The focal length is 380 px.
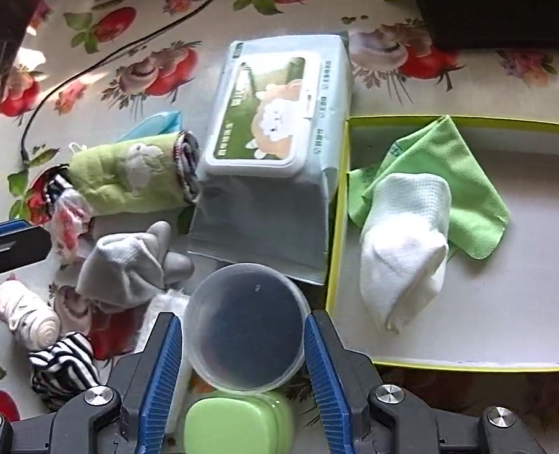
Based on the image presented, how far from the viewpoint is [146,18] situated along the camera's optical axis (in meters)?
0.41

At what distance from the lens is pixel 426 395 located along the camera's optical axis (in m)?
0.21

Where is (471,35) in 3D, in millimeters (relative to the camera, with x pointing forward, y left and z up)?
(270, -171, 163)

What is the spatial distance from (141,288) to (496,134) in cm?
26.8

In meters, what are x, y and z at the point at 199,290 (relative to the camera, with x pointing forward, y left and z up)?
(0.205, 0.044, -0.035)

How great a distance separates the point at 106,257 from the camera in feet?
0.78

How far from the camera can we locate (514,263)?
8.42 inches

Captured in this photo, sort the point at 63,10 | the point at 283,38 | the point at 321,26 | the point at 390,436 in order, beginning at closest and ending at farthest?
the point at 390,436 < the point at 283,38 < the point at 321,26 < the point at 63,10

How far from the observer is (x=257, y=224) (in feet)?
0.76

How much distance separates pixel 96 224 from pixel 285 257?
0.629 feet

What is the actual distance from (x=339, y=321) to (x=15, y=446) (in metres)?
0.20

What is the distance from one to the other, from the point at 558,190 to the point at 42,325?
41.8 cm

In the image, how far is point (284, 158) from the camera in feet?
0.69

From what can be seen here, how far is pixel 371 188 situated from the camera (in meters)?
0.23

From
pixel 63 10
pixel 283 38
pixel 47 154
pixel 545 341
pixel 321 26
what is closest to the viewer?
pixel 545 341

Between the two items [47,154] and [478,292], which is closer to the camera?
[478,292]

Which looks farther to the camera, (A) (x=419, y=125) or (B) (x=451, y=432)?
(A) (x=419, y=125)

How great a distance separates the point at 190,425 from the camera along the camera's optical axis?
0.18 metres

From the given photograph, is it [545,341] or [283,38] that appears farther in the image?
[283,38]

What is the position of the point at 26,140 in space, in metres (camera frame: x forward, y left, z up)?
(0.399, 0.320, 0.112)

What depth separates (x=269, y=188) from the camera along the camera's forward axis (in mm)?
216

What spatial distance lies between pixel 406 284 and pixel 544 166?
15.9cm

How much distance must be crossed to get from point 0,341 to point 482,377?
0.44 metres
